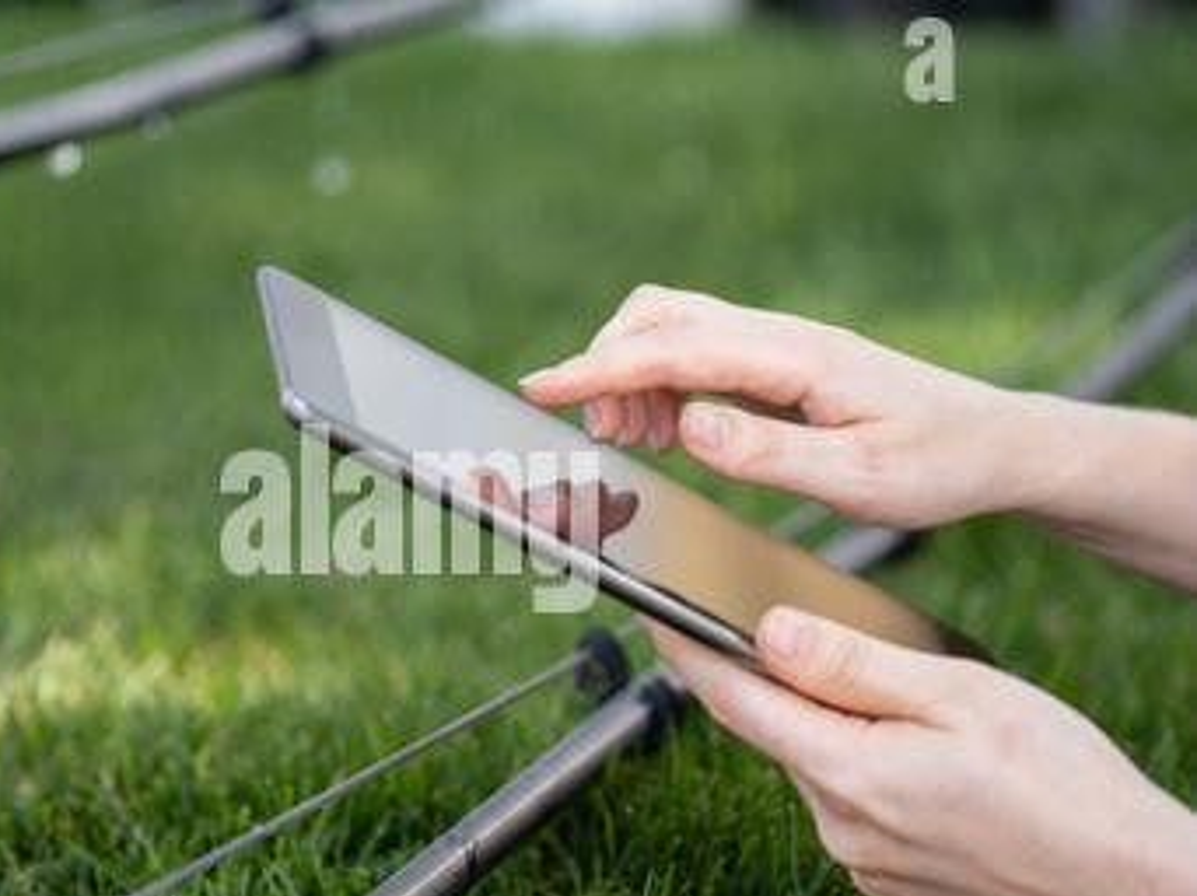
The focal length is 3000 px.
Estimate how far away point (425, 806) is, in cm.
105.5
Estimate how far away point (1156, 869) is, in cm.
81.8
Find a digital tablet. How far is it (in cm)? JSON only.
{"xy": [558, 484], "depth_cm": 87.8}
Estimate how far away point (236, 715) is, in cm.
114.8
